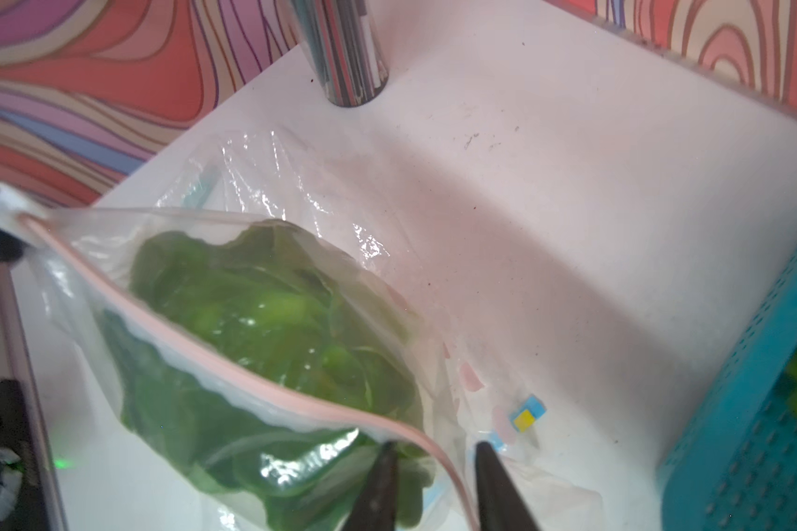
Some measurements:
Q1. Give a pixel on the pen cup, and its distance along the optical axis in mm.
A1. (341,49), 334 mm

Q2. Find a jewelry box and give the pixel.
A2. No jewelry box in this image.

